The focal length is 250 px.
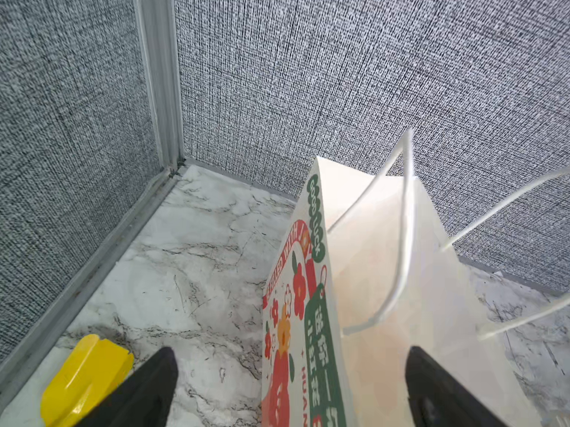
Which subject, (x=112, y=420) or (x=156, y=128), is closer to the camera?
(x=112, y=420)

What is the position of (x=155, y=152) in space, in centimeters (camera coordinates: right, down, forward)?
(-27.9, -12.2, 54.3)

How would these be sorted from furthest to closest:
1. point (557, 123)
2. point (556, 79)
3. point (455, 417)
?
point (557, 123) > point (556, 79) > point (455, 417)

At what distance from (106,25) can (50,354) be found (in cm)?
39.8

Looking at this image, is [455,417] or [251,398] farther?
[251,398]

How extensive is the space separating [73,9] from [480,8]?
1.634 feet

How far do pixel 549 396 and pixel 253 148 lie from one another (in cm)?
70.1

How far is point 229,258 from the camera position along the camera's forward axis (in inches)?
17.31

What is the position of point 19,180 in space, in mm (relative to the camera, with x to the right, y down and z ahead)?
(-301, -35, 288)

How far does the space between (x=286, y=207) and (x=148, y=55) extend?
1.158 ft

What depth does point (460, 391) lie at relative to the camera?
6.9 centimetres

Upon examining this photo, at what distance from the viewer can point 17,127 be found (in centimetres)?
27.1

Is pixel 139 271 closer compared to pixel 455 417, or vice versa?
pixel 455 417

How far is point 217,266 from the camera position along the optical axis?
0.426 metres

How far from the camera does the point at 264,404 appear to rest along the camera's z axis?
30.7cm

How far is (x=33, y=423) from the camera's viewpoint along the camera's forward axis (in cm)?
26.8

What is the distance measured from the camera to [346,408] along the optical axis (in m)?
0.116

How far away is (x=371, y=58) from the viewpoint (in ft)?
1.287

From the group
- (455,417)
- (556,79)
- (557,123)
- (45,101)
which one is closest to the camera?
(455,417)

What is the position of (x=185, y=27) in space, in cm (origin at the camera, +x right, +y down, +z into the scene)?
(-16.3, -28.5, 41.7)

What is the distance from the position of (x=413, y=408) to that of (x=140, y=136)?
0.543 metres

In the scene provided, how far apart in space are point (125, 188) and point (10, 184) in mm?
199

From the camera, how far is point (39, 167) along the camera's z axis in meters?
0.305
